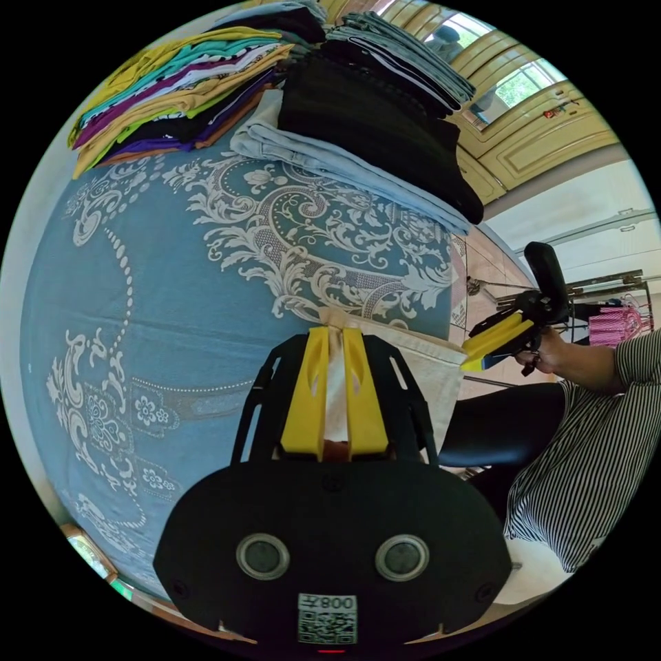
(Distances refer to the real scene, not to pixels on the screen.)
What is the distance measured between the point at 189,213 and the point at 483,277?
177.4 cm

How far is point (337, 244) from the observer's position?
0.246 m

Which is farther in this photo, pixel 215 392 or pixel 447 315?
pixel 447 315

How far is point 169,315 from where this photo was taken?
18.8 centimetres

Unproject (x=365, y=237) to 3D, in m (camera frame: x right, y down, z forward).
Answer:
(0.045, -0.145, 0.256)

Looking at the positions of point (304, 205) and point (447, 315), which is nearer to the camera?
point (304, 205)

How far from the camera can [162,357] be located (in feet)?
0.604

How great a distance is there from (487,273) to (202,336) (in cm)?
188.1

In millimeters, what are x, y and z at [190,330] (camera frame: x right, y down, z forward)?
(-174, -9, 196)

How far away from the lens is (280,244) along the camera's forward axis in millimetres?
226

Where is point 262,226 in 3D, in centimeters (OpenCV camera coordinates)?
(-9.4, -14.5, 22.0)

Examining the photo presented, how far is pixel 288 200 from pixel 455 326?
1.207m

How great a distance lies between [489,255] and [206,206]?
1.991 metres

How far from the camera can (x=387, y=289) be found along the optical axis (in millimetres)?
260

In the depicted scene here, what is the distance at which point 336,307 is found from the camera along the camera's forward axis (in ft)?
0.798

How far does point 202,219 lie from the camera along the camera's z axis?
19.7cm

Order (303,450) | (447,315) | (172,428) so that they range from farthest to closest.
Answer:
1. (447,315)
2. (172,428)
3. (303,450)

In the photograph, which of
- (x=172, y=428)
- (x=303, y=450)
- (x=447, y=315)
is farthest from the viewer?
(x=447, y=315)

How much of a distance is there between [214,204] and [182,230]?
0.057 m

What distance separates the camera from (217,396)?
0.202m

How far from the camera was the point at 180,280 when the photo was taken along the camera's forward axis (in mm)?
192

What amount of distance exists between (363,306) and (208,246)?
0.721 ft

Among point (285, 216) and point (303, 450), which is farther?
point (285, 216)
